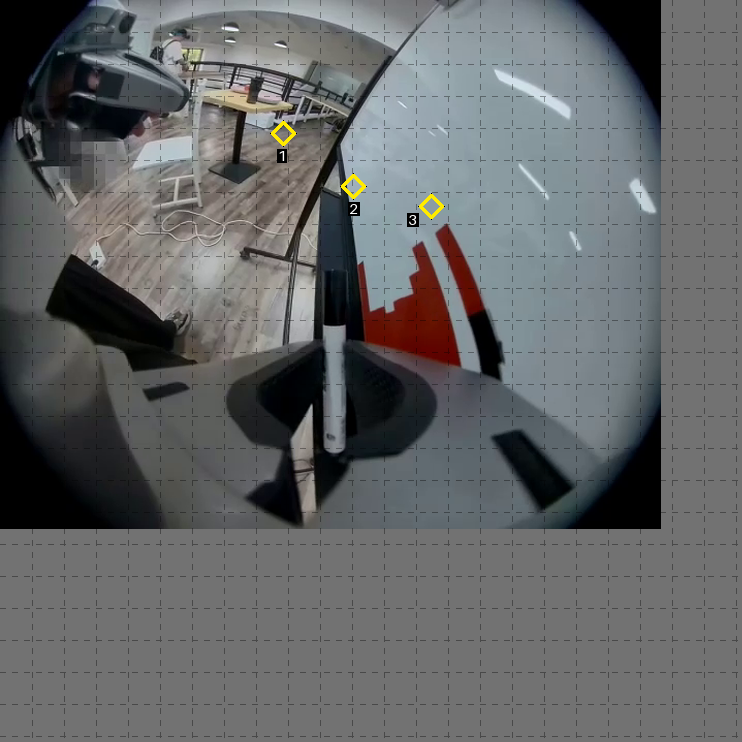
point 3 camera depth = 95 millimetres
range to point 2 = 235 millimetres
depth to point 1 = 2199 millimetres
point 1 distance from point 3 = 3218 millimetres
